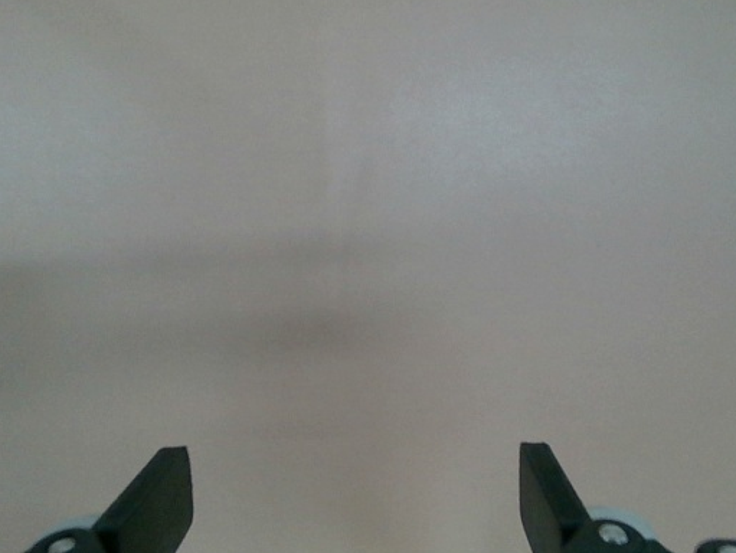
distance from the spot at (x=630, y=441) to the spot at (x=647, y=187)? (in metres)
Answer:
0.318 m.
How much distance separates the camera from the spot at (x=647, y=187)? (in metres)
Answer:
0.639 m.
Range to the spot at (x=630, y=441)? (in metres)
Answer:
0.696 m.
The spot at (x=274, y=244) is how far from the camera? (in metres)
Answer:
0.684 m.
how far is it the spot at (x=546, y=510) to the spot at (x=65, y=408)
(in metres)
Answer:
0.764 m.
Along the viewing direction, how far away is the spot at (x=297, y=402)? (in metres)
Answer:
0.719 m.
